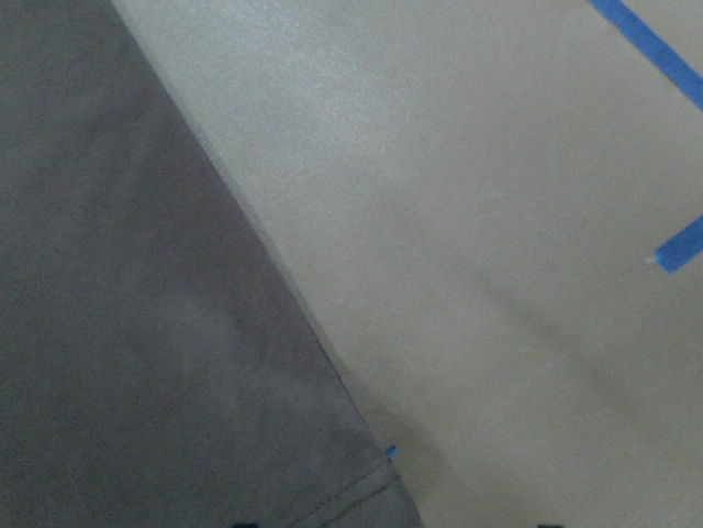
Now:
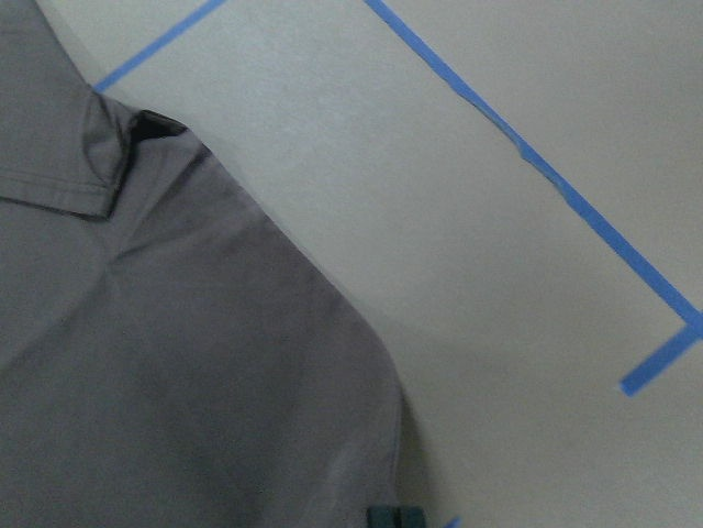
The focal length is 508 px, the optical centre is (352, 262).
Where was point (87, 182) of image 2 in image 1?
out of view
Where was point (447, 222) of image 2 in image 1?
[410, 37]
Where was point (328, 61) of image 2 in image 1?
out of view
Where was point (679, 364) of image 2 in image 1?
out of view
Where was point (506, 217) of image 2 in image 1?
[497, 28]
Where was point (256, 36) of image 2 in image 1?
out of view
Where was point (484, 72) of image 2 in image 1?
out of view
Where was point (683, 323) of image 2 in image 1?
out of view
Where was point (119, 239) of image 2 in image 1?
out of view
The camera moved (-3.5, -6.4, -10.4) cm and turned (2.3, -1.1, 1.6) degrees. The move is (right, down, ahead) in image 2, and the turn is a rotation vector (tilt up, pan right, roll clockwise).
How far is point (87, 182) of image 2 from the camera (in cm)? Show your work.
In image 1: out of view, so can't triangulate
Depth ~ 35.1 cm
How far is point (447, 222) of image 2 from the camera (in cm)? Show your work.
In image 1: (410, 37)
Lens distortion: small
Corrected for the turn = (410, 37) rotated by (-2.3, 1.1, -1.6) degrees = (413, 59)
Disparity in y = 59 - 222 = -163 px
Pixels from centre = 59 - 262 = -203 px
Depth = (focal length * move down - pixels from centre * move ahead) / disparity = (508 * (-6.4) - (-203) * (-10.4)) / (-163) = (-3251.2 - 2111.2) / (-163) = -5362.4 / (-163) = 32.9 cm
